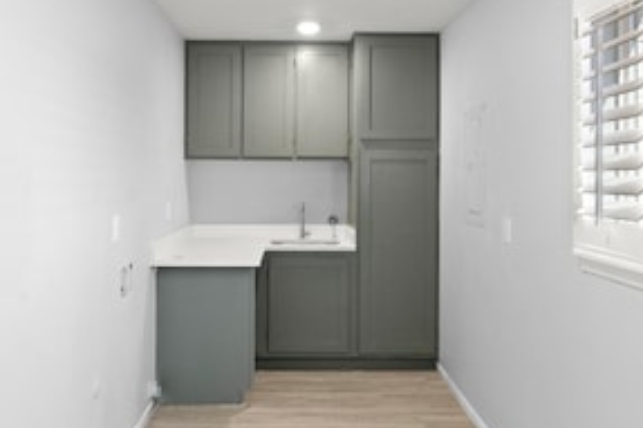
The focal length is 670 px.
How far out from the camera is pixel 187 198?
17.1 feet

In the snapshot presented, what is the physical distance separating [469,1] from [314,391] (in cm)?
265

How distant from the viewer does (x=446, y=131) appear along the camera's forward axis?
15.0ft

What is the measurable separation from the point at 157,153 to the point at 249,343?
1.31 meters

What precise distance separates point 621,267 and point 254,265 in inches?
90.5

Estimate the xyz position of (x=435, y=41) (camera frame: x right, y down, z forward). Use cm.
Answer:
(81, -125, 476)

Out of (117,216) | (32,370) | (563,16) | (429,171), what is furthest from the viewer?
(429,171)

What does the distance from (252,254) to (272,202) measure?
1.10 m

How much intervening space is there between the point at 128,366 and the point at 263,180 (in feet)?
7.42

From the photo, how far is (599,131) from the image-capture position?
225 centimetres

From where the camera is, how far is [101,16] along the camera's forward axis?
2.85m

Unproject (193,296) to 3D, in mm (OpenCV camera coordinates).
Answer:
(-769, 486, 4009)

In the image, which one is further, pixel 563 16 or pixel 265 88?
pixel 265 88

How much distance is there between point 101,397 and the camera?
2947 mm

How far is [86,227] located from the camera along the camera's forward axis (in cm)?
270

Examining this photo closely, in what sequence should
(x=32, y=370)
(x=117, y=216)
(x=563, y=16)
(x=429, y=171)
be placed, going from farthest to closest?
(x=429, y=171), (x=117, y=216), (x=563, y=16), (x=32, y=370)

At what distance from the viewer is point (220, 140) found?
198 inches

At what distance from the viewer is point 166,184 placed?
14.6 ft

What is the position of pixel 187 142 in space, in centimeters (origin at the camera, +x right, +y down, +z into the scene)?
(-102, -55, 501)

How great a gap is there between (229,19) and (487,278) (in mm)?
2282

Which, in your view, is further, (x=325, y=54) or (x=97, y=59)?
(x=325, y=54)

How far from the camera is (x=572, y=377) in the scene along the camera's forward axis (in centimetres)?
255
